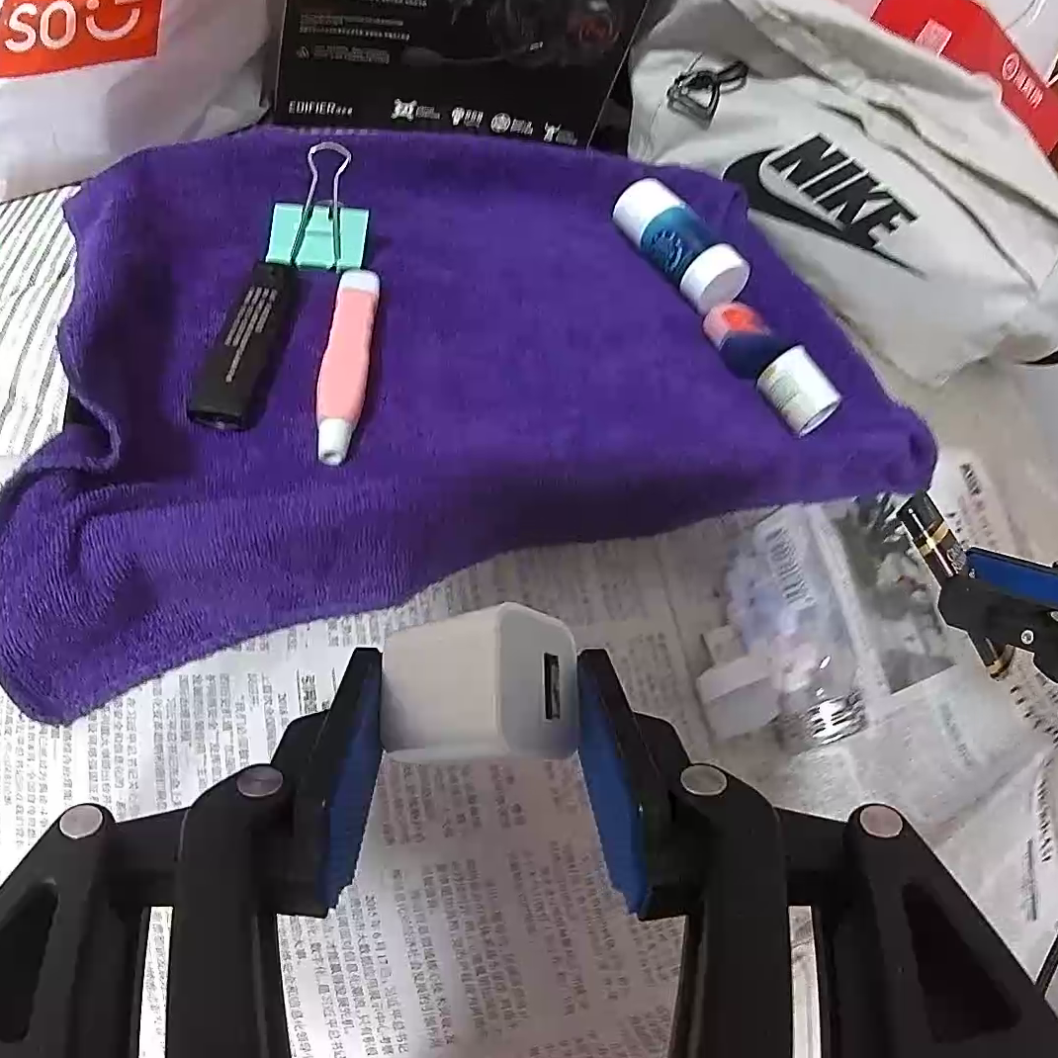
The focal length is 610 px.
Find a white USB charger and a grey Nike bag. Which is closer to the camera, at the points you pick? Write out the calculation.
White USB charger: at (485, 683), depth ~ 9.8 cm
Grey Nike bag: at (886, 170), depth ~ 26.7 cm
Compare the depths: 9.8 < 26.7
Closer: white USB charger
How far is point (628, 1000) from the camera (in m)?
0.123
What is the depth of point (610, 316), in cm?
26.5
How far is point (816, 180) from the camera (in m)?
0.293
